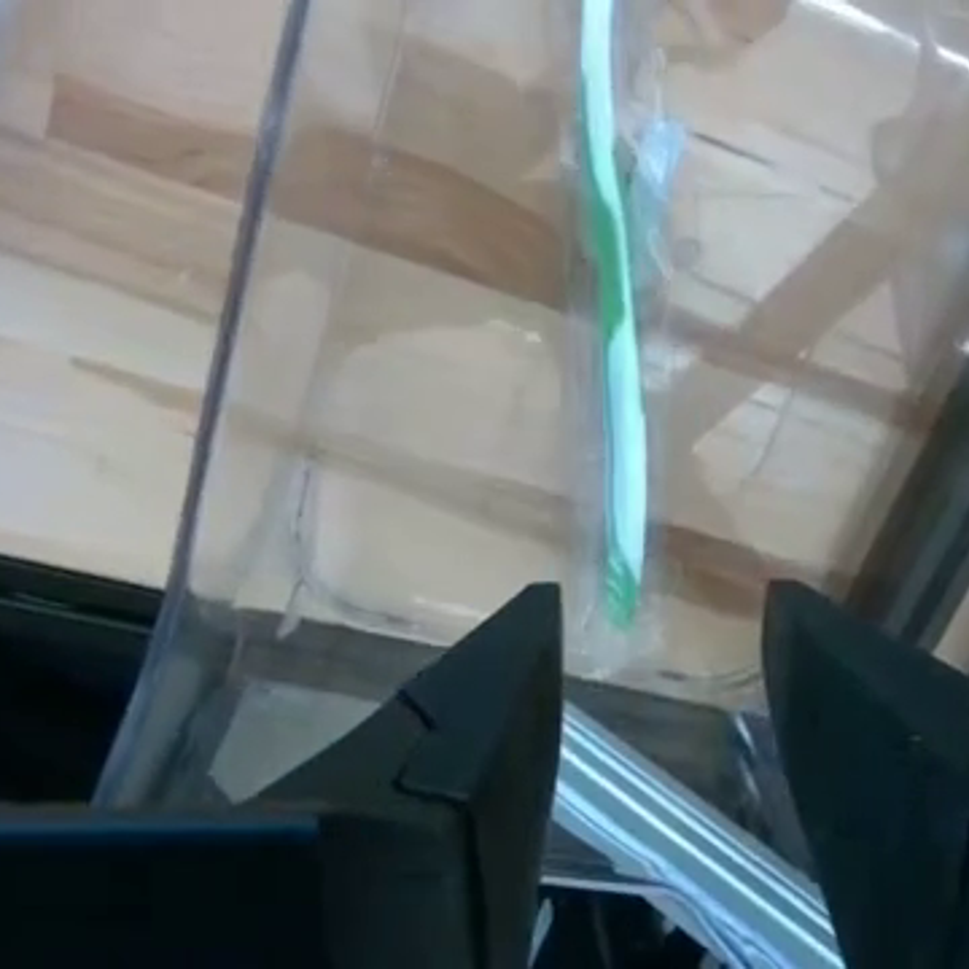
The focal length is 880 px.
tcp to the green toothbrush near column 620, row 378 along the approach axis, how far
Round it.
Looks like 11 centimetres.
